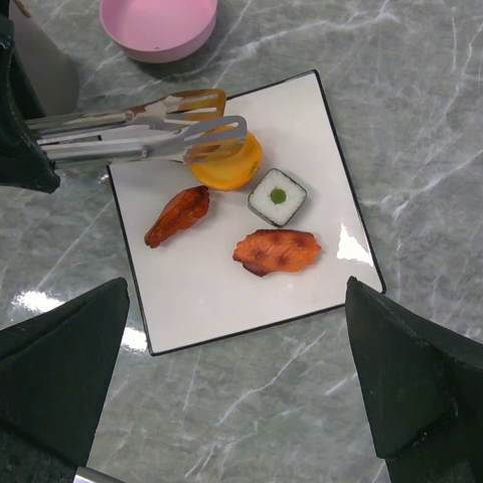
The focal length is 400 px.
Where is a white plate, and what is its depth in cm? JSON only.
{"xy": [198, 297], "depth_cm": 35.8}
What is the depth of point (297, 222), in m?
0.364
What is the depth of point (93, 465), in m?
0.365
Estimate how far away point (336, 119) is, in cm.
38.5
